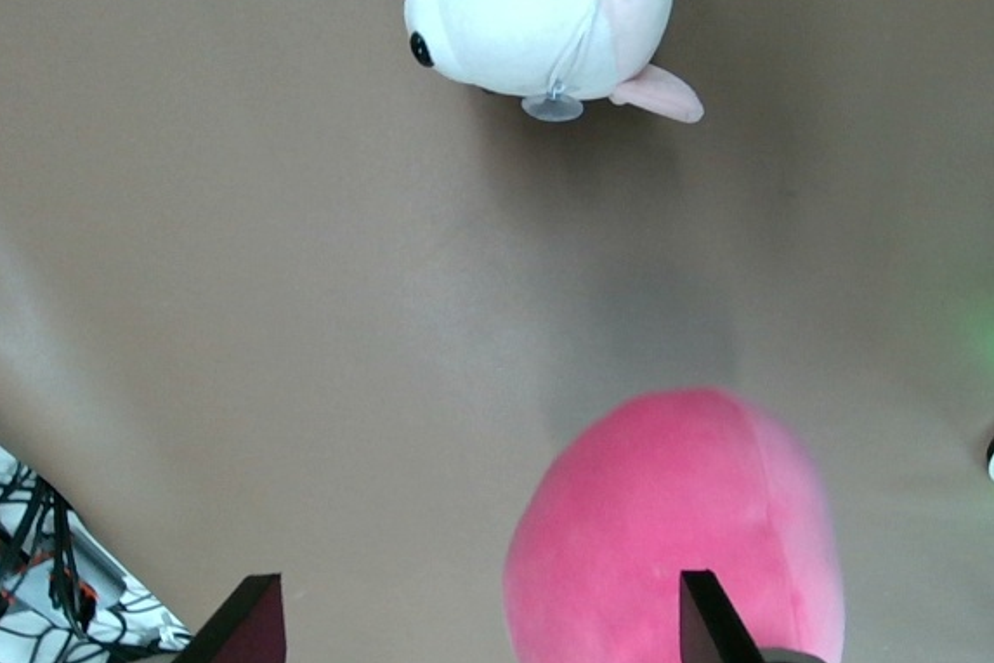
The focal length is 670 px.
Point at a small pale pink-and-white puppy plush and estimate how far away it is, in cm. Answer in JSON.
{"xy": [535, 9], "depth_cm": 25.3}
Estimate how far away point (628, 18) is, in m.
0.259
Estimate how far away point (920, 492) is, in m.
0.747
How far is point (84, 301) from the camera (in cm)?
48.0
